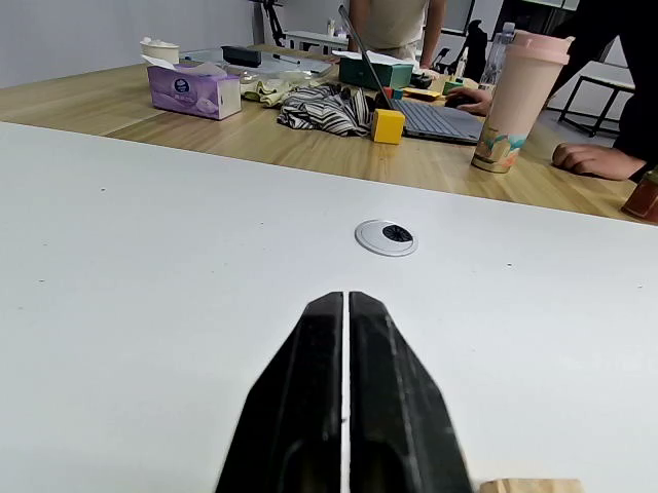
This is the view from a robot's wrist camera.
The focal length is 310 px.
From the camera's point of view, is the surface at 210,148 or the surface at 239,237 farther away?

the surface at 210,148

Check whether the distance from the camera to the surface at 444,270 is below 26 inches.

yes

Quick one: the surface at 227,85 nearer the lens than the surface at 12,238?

no

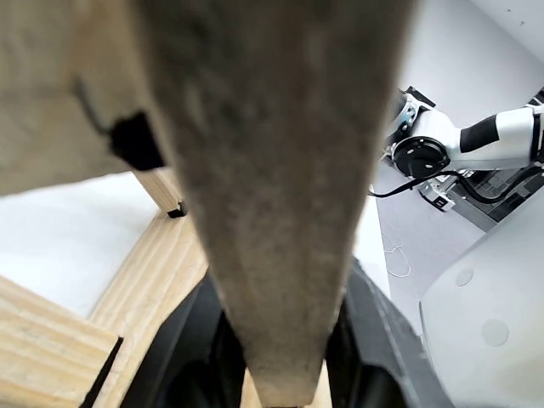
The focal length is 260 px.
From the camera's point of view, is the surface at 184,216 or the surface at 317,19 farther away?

the surface at 184,216

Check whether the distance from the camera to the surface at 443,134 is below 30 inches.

yes

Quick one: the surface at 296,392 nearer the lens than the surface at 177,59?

no

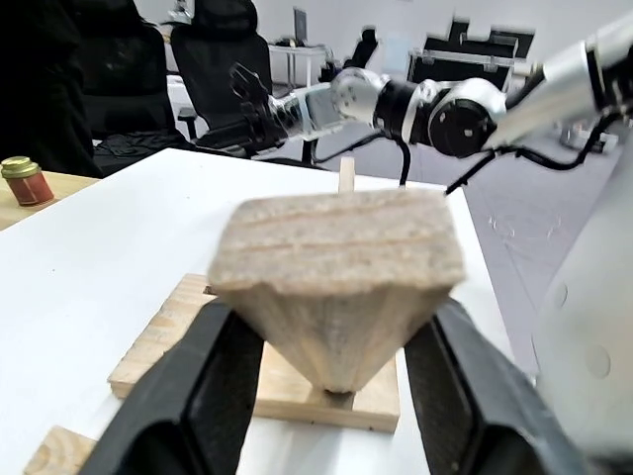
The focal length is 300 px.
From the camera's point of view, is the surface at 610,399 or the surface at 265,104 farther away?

the surface at 265,104

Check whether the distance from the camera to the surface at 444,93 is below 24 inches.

yes

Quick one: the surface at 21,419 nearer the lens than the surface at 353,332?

no

